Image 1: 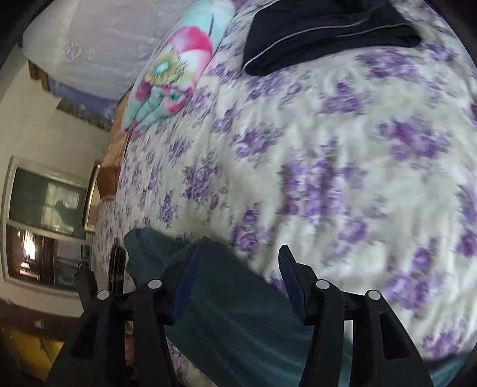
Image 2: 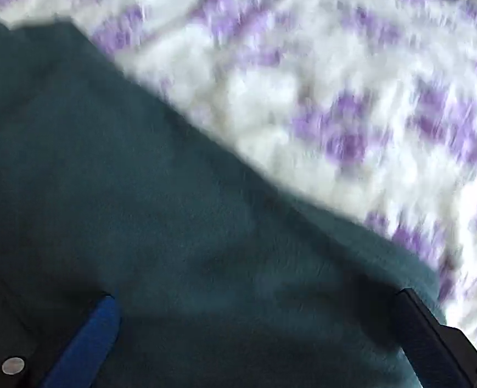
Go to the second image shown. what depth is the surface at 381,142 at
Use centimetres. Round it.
~16 cm
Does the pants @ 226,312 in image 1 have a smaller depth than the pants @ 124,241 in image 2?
no
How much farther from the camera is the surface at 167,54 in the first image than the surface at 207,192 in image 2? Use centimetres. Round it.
14 cm
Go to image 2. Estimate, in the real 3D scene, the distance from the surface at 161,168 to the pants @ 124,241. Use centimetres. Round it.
~3 cm
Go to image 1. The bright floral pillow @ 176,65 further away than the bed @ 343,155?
yes
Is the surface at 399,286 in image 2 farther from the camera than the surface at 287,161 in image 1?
no
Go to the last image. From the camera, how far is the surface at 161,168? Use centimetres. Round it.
~14 cm
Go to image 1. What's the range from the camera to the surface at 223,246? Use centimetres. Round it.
~19 cm
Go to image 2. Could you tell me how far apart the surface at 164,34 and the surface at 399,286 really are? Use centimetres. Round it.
~19 cm
